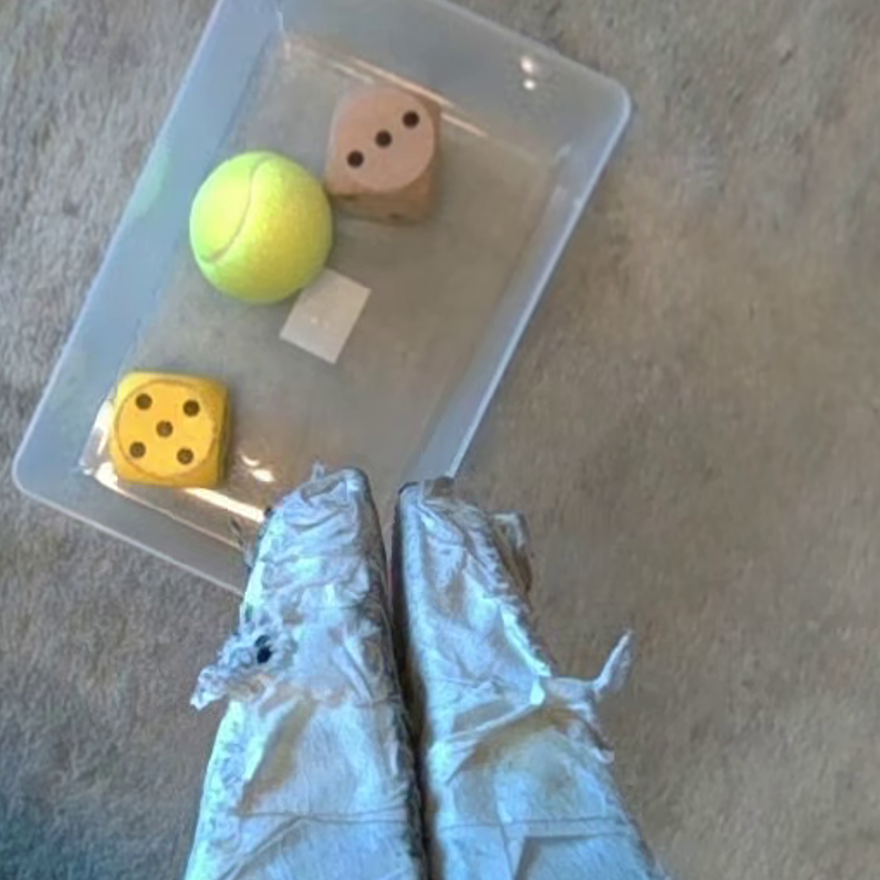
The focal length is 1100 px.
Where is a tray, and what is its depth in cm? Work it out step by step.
Position in the image: (325, 28)
Edge pixels: (132, 198), (502, 371)
Size in pixels = sqrt((502 - 132)^2 + (371 - 198)^2) = 408 px
Physical size ≈ 20.2 cm
Distance = focal length * physical size / size in pixels = 1100 * 20.2 / 408 = 54.5 cm
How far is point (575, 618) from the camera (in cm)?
55.6
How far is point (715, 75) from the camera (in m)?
0.530
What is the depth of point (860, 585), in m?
0.552
